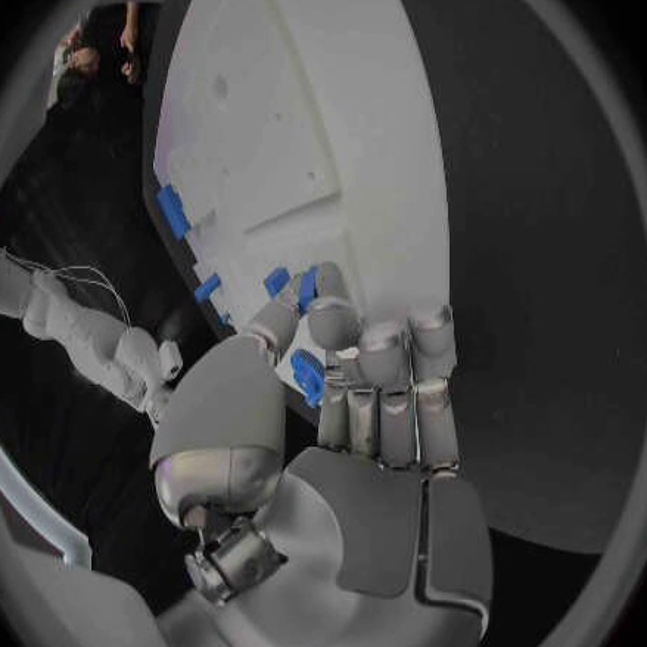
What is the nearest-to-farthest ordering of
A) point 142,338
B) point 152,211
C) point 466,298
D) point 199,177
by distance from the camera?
point 466,298
point 199,177
point 142,338
point 152,211

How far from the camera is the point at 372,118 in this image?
0.225 ft

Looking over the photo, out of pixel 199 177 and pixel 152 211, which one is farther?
pixel 152 211

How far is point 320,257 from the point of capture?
0.400 feet

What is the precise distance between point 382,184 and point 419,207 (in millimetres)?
19

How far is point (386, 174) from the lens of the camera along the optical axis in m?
0.079

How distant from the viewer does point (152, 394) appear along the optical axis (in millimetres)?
255

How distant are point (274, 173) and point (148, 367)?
0.326 m

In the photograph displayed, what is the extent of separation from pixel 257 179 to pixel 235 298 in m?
0.165

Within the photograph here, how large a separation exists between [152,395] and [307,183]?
355mm

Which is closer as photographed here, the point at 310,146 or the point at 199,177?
the point at 310,146

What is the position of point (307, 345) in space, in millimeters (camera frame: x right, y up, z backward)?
(-17, -19, -210)

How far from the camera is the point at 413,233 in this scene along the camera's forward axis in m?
0.087

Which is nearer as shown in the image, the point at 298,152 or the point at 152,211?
the point at 298,152

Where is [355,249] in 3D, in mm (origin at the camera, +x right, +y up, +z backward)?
(18, 34, -111)

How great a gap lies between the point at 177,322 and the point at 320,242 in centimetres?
97.4

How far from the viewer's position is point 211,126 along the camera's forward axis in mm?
110

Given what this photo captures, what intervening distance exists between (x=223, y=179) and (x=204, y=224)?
105mm

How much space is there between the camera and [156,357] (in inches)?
10.89

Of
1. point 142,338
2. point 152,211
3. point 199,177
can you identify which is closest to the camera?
point 199,177

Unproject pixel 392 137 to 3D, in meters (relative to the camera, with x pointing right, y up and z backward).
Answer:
(0.029, 0.063, -0.069)

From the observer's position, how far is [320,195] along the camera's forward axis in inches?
3.80

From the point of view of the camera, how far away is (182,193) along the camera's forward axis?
7.26 inches
